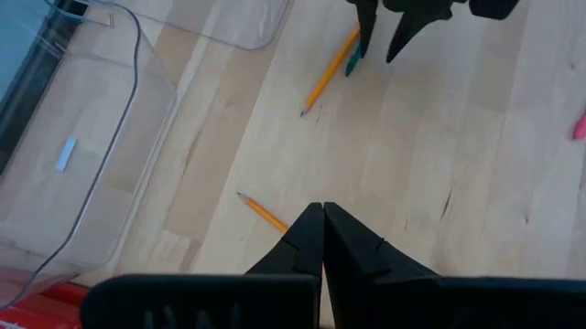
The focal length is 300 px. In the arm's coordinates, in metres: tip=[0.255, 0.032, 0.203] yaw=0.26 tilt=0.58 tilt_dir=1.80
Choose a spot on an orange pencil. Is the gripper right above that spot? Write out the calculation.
Orange pencil: at (249, 201)
Spot straight below the gripper: (302, 232)
Error right in the image ~ -0.057 m
Error up in the image ~ 0.033 m
Image right, in the arm's axes = (cos(yaw), sin(yaw)) = (cos(0.26), sin(0.26)) = (0.966, 0.257)
Image up, in the arm's axes = (-sin(yaw), cos(yaw)) = (-0.257, 0.966)
Move = error right * image right + error up * image up = -0.057 * (0.966, 0.257) + 0.033 * (-0.257, 0.966) = (-0.064, 0.017) m
Goal = tip + move = (0.255, 0.032) + (-0.064, 0.017) = (0.191, 0.049) m
Length of the move = sqrt((-0.064)**2 + 0.017**2) = 0.066 m
Lined up (within 0.02 m)? 0.066 >= 0.02, so no
